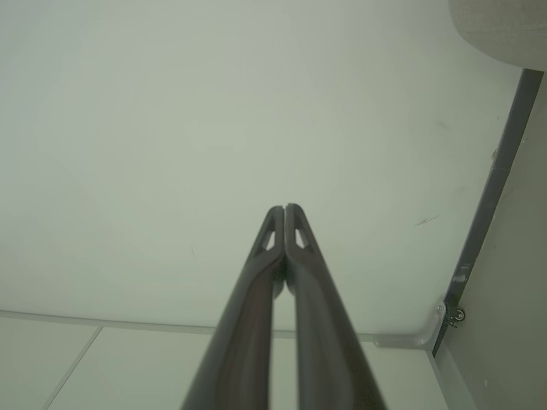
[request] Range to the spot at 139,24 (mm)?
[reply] About 576 mm from the camera.
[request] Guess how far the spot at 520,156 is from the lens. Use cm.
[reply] The camera is 64.8 cm from the spot at 520,156.
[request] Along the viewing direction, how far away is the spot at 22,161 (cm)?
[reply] Close to 73.5 cm.
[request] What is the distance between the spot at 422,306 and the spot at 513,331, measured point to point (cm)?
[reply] About 27.8 cm, straight-line.
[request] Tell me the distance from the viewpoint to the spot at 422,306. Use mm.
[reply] The depth is 928 mm.
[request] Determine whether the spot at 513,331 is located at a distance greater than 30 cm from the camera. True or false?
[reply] true
